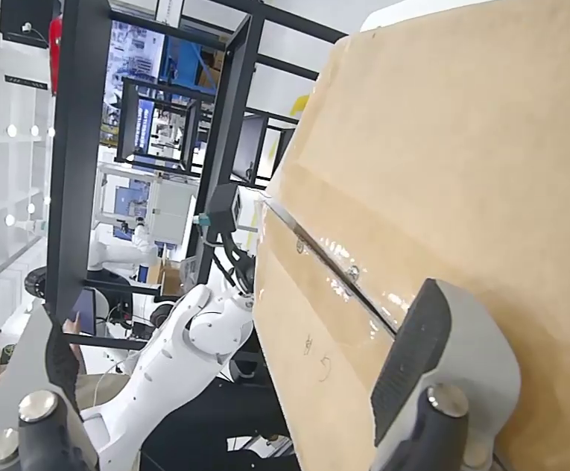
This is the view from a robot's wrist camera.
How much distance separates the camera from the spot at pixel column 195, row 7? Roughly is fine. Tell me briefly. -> 3.66 m.
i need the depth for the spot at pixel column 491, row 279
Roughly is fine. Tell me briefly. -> The spot at pixel column 491, row 279 sits about 0.12 m away.
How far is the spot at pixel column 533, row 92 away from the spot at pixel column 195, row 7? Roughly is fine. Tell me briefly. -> The distance is about 4.28 m.
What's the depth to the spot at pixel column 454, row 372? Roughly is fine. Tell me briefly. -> Around 0.08 m.
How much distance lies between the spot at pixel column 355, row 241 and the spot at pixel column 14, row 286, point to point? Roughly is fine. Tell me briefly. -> Somewhere around 6.26 m.
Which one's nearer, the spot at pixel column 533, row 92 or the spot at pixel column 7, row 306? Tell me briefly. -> The spot at pixel column 533, row 92 is in front.
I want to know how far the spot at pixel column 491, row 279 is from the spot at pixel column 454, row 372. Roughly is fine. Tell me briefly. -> About 0.05 m apart.
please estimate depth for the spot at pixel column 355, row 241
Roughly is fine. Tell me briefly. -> About 0.19 m from the camera.
